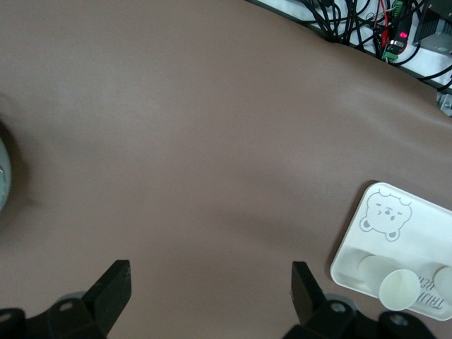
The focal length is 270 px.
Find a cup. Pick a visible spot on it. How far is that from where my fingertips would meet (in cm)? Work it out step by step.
Where the fingertips would meet: pixel (211, 276), depth ≈ 16.4 cm
Cup: pixel (396, 285), depth ≈ 46.5 cm
Ahead = object depth − fingertip depth = 46.5 − 16.4 = 30.1 cm
Right of the fingertips ≈ 29.9 cm
Down from the fingertips ≈ 13.2 cm
Distance = √(ahead² + right² + down²) = √(30.1² + 29.9² + 13.2²) = 44.4 cm
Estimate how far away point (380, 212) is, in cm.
53.9
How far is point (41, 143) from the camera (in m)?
0.46
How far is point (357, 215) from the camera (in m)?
0.53
